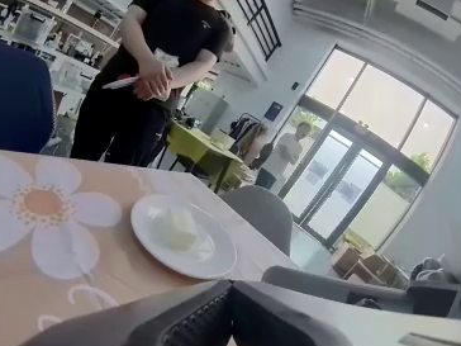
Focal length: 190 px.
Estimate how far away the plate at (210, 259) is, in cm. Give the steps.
Actual size ≈ 14.6 cm
Edge pixels: (134, 205), (231, 269)
Size in pixels = √((231 - 134)² + (269 - 205)²) = 116 px
Depth = focal length · actual size / size in pixels = 190 · 14.6 / 116 = 23.9 cm
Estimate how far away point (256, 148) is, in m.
4.034
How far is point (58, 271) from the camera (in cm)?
10.4
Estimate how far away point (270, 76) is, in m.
4.136
